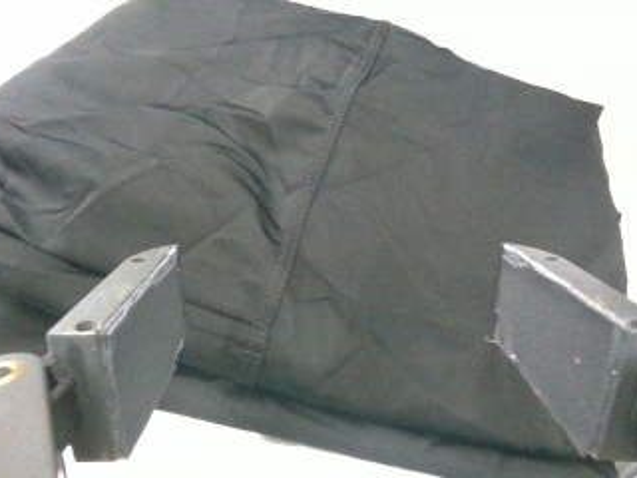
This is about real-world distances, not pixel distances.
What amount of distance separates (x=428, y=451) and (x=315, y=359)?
0.044 meters

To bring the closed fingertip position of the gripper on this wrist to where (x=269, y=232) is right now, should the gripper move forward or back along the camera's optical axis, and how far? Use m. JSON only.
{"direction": "forward", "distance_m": 0.037}

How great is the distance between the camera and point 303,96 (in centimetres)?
19.6

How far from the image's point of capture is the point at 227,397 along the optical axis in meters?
0.133

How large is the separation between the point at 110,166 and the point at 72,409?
115 mm

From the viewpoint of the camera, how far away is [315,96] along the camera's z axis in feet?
0.647

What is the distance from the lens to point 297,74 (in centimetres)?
20.7

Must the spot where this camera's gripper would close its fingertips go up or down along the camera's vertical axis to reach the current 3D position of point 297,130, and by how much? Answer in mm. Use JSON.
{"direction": "up", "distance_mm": 53}

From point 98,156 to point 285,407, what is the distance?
0.114 meters

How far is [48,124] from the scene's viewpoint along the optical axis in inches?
6.58

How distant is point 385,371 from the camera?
0.133m

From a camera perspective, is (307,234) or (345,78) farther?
(345,78)

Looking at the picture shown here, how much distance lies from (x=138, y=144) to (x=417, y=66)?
14.4 cm

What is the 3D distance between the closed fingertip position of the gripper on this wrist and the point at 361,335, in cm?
3.4

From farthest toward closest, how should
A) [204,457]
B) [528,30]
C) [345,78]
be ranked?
[528,30]
[345,78]
[204,457]

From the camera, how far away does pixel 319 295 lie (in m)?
0.141

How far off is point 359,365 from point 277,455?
3.6 centimetres

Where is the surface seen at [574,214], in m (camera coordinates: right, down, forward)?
(0.107, -0.010, 0.184)

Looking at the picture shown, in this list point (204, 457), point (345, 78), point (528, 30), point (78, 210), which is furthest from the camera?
point (528, 30)

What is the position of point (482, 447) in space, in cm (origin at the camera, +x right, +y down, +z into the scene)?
(5.0, 6.3, 13.2)

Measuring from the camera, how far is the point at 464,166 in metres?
0.192

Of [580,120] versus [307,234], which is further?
[580,120]

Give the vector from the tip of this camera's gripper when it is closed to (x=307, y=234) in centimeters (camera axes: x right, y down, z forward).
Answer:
(-1.0, -0.9, 4.0)

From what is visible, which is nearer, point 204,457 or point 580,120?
point 204,457

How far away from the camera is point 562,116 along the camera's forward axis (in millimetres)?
218

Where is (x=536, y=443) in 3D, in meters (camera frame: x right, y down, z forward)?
(0.063, 0.059, 0.127)
